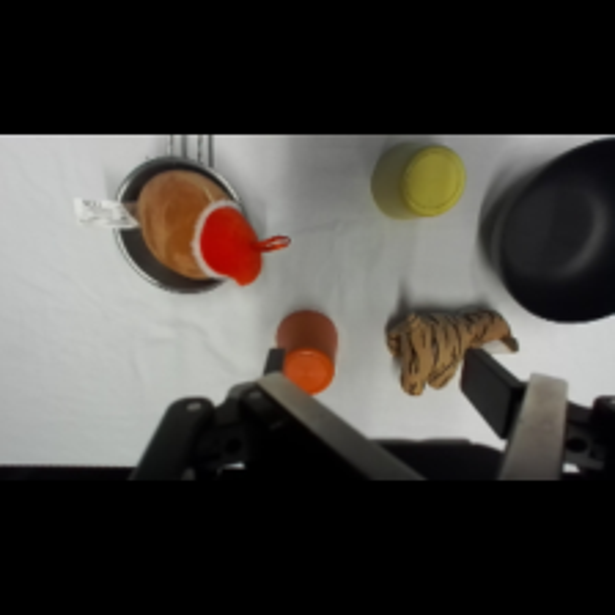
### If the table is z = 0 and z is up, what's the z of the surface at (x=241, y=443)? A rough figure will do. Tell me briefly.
Its height is 30 cm.

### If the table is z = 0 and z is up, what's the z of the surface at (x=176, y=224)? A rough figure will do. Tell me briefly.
It's 8 cm up.

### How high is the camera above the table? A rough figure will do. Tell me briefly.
The camera is at 38 cm.

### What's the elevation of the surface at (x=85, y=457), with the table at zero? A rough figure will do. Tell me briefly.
It's 0 cm up.

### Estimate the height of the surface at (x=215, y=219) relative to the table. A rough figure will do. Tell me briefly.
Its height is 9 cm.

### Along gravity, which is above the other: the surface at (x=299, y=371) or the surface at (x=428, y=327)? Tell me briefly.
It's the surface at (x=299, y=371).

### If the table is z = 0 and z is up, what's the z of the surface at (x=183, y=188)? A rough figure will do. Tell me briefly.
Its height is 7 cm.

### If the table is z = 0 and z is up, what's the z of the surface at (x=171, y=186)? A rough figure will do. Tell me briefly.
Its height is 7 cm.

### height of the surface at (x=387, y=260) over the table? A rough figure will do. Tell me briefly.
Its height is 0 cm.

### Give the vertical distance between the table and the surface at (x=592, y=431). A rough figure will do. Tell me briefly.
It's 30 cm up.

